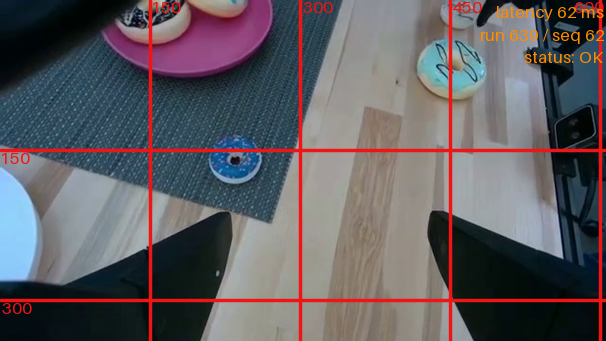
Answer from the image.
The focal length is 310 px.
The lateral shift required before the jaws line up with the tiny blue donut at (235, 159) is 8 cm to the left.
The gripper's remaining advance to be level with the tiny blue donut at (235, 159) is 20 cm.
